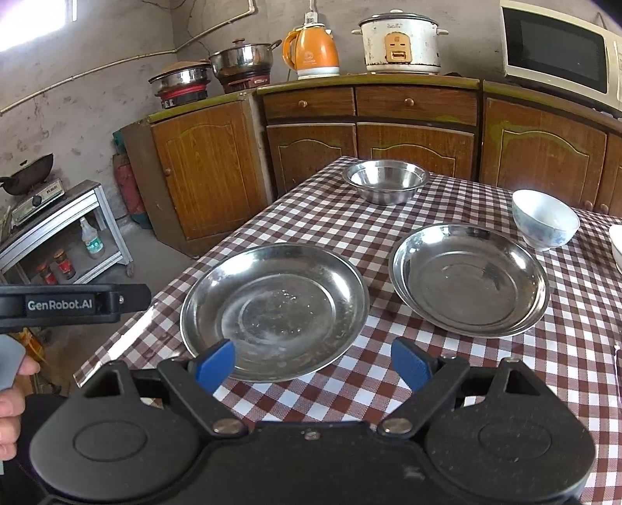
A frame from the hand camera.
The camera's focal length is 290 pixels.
1. What distance separates the spot at pixel [559, 242] from the rice cooker at [398, 43]?
1) 127 cm
2) 75 cm
3) 26 cm
4) 44 cm
2
2. how far away is the orange kettle at [311, 53] from the camera in this shot
1) 82 cm
2) 119 cm
3) 56 cm
1
3. How far does the rice cooker at [398, 43] lie from the point of view of this shot?
1) 131 cm
2) 65 cm
3) 532 cm
4) 264 cm
2
